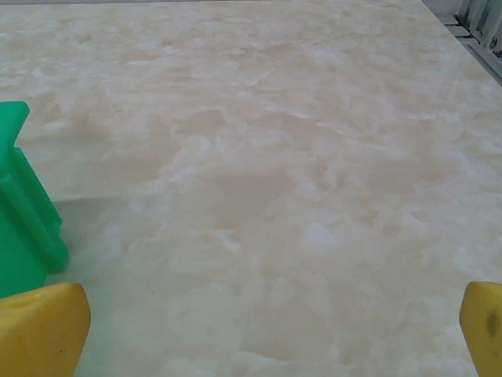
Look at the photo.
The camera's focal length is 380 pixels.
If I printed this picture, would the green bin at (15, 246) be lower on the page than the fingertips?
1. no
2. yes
1
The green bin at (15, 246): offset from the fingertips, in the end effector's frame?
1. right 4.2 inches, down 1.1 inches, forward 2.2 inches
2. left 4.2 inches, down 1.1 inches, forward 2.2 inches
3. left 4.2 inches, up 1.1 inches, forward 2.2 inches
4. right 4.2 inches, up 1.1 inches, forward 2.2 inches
2
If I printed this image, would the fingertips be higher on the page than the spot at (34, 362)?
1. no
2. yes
2
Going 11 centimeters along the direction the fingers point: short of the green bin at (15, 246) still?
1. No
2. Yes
1
